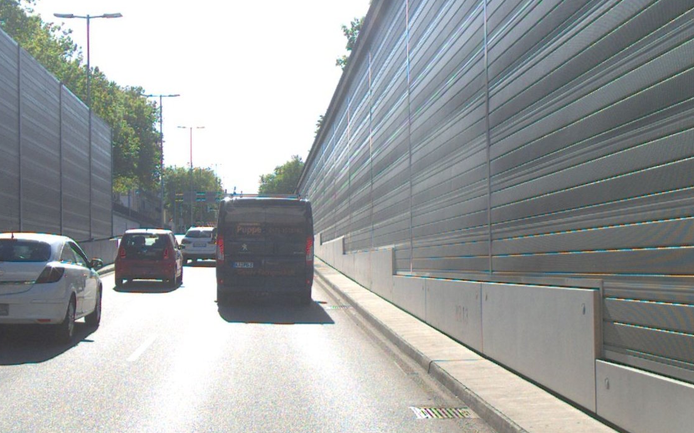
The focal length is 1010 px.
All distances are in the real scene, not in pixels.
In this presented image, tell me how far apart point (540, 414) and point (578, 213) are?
163cm

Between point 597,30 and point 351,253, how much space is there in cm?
2130

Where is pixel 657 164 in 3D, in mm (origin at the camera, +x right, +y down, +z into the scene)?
(2037, -325, 6830)

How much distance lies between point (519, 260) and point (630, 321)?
10.5 ft

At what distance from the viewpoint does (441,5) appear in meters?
14.7

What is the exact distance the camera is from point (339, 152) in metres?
33.7

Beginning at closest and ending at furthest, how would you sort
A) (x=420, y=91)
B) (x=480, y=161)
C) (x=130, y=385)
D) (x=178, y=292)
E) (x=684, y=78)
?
(x=684, y=78)
(x=130, y=385)
(x=480, y=161)
(x=420, y=91)
(x=178, y=292)

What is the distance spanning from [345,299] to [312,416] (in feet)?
44.8

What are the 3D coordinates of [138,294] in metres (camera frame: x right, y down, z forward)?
(-4.77, 1.71, 22.94)

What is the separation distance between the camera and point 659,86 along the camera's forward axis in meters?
6.81

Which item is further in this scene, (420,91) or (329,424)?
(420,91)

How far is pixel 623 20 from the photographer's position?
24.6 feet

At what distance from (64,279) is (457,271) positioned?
5.17 metres

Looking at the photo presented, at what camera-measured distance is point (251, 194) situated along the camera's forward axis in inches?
849

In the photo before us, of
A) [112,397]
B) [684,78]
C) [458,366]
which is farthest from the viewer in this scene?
[458,366]

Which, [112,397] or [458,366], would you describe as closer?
[112,397]

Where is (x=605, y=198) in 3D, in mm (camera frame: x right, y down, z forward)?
(1967, -128, 7885)

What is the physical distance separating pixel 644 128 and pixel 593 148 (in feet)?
3.57

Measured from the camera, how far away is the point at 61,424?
7.82m

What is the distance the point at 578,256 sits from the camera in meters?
8.50

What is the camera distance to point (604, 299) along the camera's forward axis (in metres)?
7.91

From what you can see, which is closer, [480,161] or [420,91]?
[480,161]

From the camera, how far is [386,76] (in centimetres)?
2088
